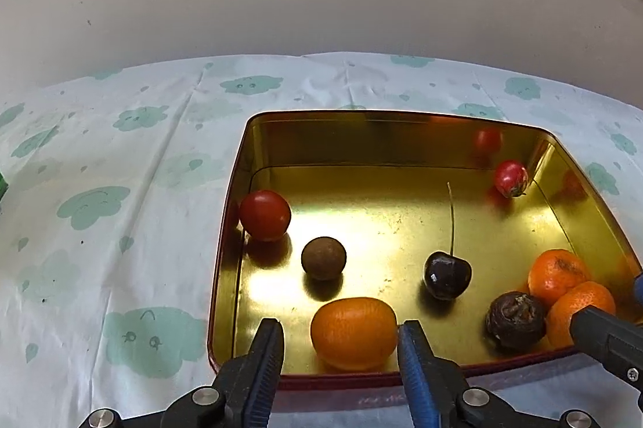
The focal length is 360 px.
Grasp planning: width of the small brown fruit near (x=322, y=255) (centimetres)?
Roughly 2.4 cm.
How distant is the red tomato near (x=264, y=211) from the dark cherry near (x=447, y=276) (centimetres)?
Roughly 10.9 cm.
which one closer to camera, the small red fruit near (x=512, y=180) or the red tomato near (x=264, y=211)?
The red tomato.
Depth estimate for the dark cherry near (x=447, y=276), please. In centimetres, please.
Roughly 18.6 cm.
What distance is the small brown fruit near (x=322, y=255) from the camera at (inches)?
Roughly 7.5 in.
